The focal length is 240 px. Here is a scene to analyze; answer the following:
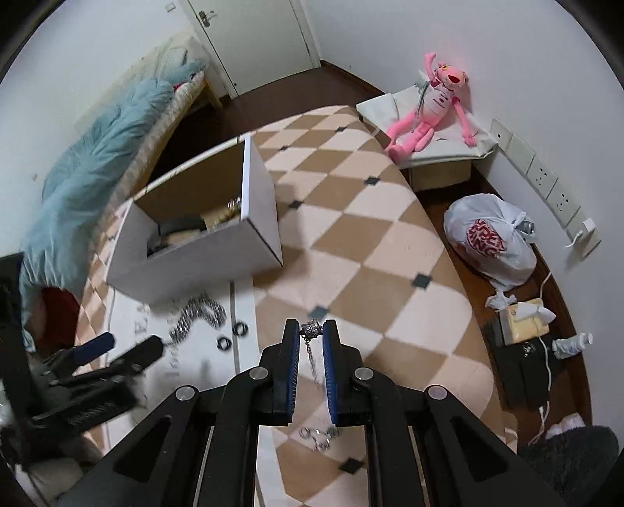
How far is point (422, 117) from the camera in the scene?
59.3cm

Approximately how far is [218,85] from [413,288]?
2.49 m

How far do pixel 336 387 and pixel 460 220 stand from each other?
639 millimetres

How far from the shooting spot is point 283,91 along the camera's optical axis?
1589 mm

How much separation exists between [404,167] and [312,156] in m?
0.42

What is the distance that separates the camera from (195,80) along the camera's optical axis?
119.8cm

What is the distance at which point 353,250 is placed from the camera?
202mm

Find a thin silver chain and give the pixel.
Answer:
(312, 361)

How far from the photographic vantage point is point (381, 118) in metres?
0.70

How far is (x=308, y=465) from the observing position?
0.421 ft

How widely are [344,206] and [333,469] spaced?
0.23m

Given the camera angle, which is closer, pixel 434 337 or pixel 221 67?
pixel 434 337

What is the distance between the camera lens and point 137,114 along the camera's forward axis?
634mm

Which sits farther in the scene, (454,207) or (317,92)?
(317,92)

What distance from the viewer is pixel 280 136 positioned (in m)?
0.33

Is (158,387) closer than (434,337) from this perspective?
No

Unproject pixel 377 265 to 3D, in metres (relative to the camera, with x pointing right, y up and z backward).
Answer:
(0.054, 0.000, -0.189)

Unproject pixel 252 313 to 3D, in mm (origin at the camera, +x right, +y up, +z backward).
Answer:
(-49, -41, -199)
